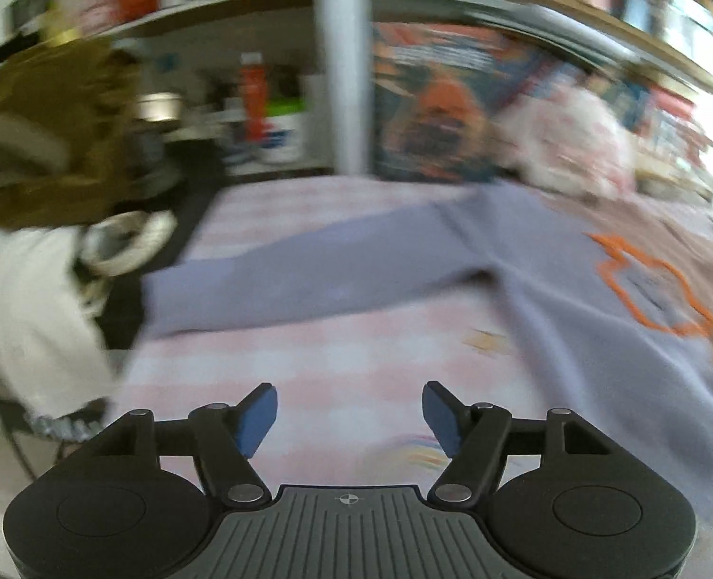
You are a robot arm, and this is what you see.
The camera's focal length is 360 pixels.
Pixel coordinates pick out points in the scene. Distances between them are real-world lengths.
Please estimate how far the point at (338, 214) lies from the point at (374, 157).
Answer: 0.125m
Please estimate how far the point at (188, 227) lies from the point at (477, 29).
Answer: 0.445m
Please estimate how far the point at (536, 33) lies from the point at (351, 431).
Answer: 0.605m
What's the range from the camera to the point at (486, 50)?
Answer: 0.371m
